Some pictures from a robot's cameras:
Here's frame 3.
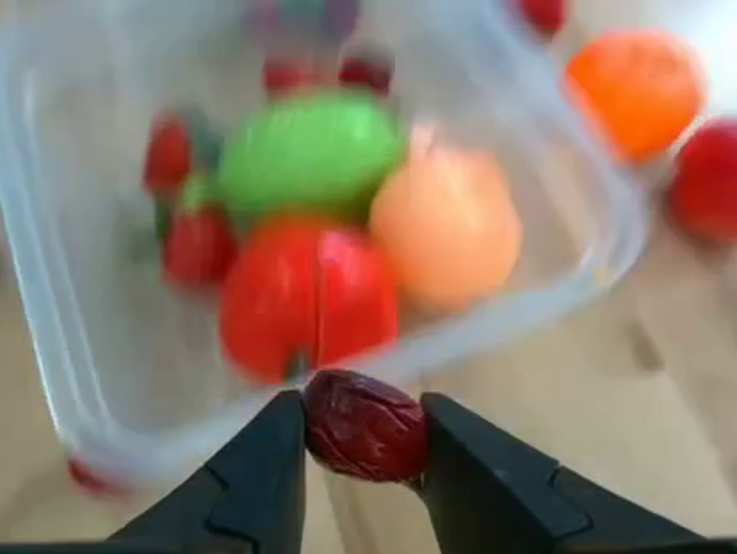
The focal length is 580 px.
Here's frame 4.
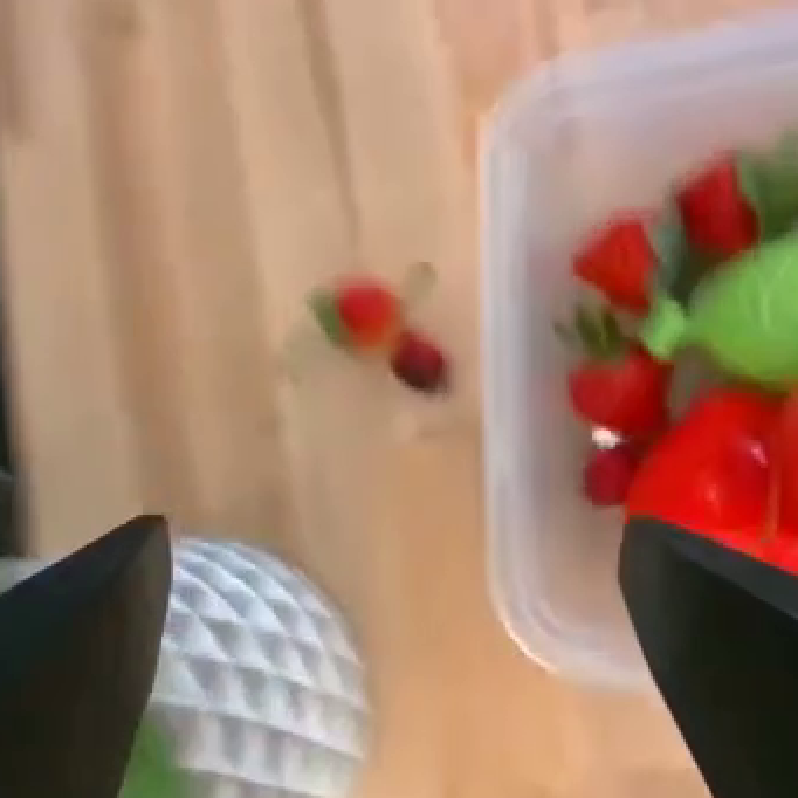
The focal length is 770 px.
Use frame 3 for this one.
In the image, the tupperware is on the left.
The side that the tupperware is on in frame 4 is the right.
